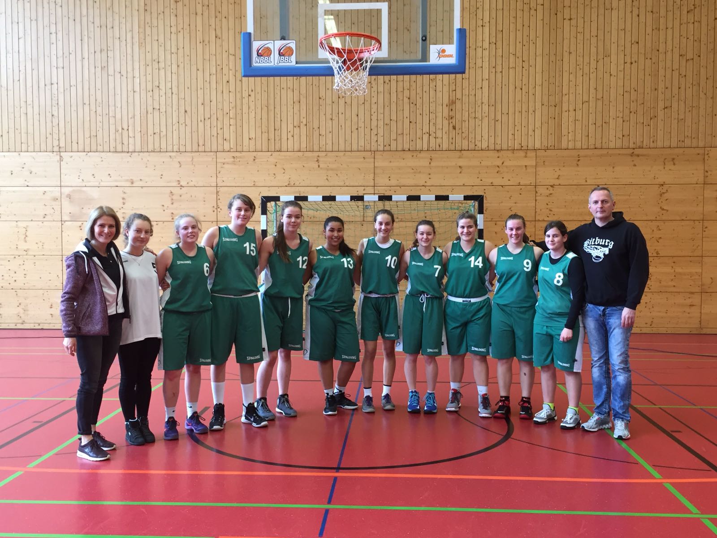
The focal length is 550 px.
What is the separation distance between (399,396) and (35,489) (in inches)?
123

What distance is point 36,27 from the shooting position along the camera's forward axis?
31.7 ft

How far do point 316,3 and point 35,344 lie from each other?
642cm

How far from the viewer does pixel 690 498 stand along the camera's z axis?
10.1 feet

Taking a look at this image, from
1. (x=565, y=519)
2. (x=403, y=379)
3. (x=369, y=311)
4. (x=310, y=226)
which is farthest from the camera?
(x=310, y=226)

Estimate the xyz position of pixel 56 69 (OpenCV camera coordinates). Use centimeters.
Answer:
(-531, -351, 969)

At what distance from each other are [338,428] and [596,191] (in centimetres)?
270

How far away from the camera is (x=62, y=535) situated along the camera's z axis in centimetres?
269

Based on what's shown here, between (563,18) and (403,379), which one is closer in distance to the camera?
(403,379)

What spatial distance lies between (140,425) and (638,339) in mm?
7867

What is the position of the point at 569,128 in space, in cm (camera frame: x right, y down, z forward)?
(359, -240, 940)

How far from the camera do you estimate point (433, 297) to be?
15.5 ft

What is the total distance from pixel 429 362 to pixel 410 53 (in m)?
4.18

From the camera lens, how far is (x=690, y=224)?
9.35 metres

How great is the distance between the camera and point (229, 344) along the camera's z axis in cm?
430

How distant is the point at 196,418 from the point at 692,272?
8.71 m

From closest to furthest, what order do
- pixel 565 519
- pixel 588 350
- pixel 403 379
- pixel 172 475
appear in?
pixel 565 519
pixel 172 475
pixel 403 379
pixel 588 350

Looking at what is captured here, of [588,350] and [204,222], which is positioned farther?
[204,222]

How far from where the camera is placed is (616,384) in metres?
4.15

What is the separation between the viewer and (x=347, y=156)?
9570 millimetres

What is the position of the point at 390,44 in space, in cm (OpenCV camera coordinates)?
(41, -282, 693)

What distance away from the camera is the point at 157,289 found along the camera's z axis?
3.92 metres

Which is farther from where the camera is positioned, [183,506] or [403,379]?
[403,379]
